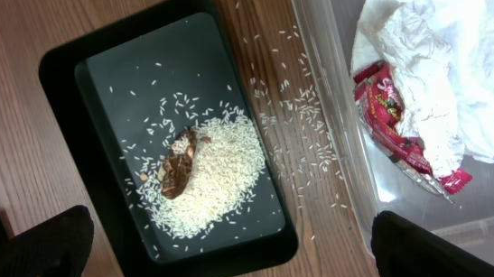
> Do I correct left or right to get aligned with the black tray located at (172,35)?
left
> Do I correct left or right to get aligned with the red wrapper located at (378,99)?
right
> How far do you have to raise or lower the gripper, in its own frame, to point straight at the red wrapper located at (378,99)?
2.9 cm down
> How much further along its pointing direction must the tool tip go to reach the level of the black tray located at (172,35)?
23.6 cm
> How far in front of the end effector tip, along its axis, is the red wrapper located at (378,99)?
17.8 cm
